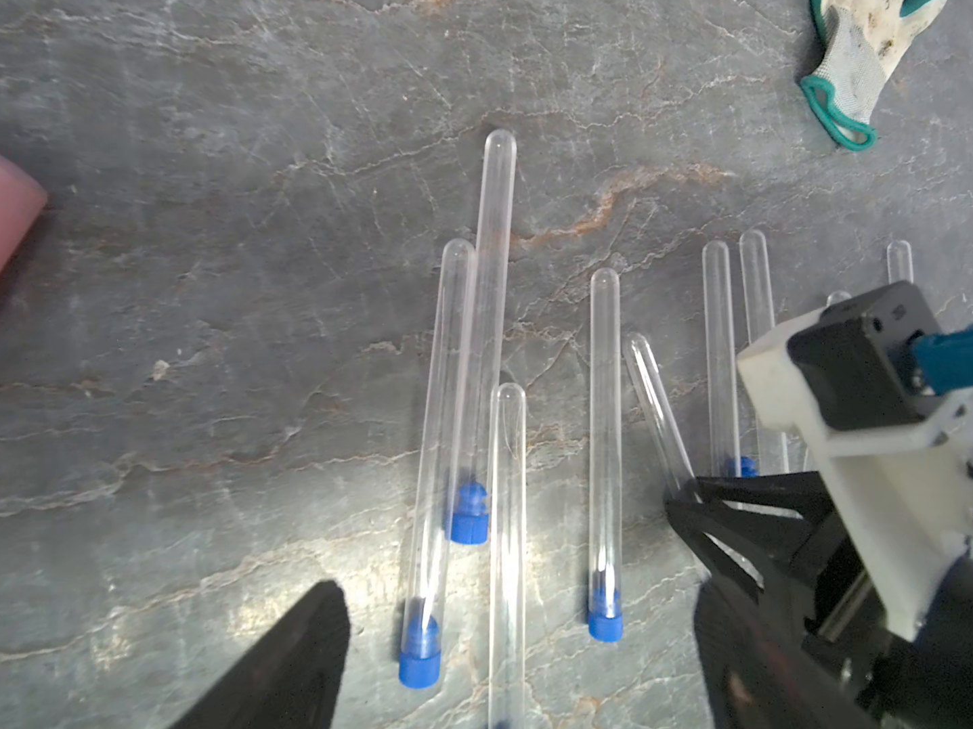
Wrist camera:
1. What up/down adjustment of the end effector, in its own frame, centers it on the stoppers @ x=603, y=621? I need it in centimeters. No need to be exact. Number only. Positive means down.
11
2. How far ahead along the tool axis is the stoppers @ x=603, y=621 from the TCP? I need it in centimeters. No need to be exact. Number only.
7
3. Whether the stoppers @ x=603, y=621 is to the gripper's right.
Yes
